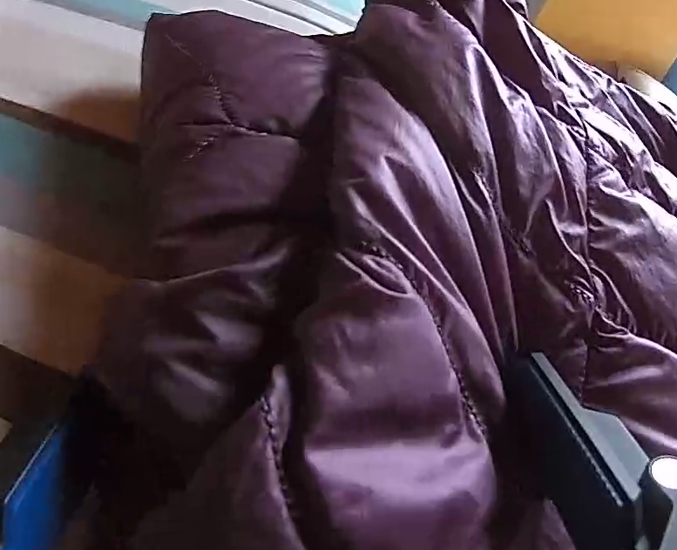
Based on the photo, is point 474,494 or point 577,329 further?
point 577,329

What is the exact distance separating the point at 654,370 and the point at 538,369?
0.040 metres

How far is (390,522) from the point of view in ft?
0.263

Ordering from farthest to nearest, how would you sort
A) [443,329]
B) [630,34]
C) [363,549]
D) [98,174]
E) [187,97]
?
1. [630,34]
2. [98,174]
3. [187,97]
4. [443,329]
5. [363,549]

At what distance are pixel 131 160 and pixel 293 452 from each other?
0.112 m

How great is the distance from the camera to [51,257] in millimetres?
126

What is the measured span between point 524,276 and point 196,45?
10.6cm

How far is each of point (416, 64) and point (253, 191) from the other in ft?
0.174

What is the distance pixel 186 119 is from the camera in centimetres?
12.2

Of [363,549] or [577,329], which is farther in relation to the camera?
[577,329]

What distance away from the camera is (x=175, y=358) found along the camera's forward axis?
0.092 metres

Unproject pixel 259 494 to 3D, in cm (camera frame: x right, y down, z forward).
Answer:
(-1.2, 3.3, 7.5)

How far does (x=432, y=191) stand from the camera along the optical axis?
110 millimetres

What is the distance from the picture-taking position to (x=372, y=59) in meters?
0.130

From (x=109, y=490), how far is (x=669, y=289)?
0.147m

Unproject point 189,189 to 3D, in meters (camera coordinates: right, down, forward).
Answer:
(-0.032, -0.018, 0.110)

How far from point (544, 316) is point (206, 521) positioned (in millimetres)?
85

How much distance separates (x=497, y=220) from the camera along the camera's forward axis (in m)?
0.120

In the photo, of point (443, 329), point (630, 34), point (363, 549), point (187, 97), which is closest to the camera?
point (363, 549)

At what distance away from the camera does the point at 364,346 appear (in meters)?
0.091

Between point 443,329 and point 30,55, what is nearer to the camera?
point 443,329

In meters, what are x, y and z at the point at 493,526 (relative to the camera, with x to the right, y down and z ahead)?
(0.030, 0.049, 0.092)

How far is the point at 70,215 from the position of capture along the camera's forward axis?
13.5 cm
